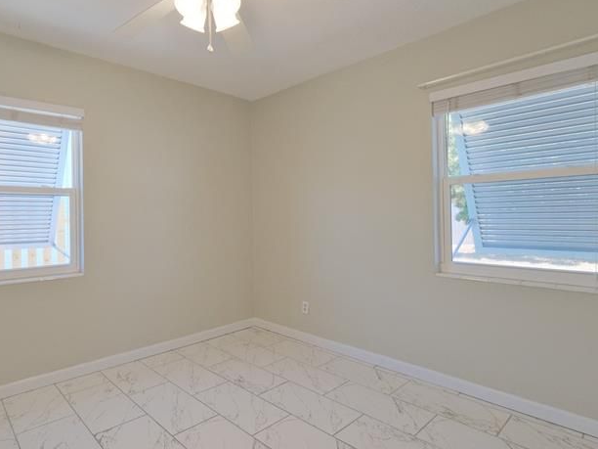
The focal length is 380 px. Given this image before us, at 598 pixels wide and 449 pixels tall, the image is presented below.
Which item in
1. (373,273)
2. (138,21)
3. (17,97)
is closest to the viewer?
(138,21)

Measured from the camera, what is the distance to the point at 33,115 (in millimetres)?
2305

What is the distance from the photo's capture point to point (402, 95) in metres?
3.04

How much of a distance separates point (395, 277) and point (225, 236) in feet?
5.43

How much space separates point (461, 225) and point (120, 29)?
254 centimetres

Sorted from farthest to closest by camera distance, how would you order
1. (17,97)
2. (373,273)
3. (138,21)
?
(373,273) > (17,97) > (138,21)

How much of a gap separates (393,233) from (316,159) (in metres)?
0.97

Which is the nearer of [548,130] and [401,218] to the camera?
[548,130]

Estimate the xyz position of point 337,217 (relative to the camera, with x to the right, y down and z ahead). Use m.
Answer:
(0.28, -0.06, 3.43)

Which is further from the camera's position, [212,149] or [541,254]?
[212,149]

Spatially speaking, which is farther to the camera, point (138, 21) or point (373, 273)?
point (373, 273)

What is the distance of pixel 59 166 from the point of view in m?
2.54

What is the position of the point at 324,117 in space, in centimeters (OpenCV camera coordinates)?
(18, -96, 348)

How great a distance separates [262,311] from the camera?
4.05m

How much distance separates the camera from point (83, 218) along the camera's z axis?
2620 millimetres

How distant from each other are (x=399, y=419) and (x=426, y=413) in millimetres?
201

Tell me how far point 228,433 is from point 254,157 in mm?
2756

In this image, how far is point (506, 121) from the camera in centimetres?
273

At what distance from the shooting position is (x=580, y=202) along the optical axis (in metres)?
2.52

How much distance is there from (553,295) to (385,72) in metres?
1.87

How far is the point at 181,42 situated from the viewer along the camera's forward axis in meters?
2.58

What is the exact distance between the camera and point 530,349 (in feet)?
8.61

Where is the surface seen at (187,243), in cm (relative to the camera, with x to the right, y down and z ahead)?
(-109, 18, 342)
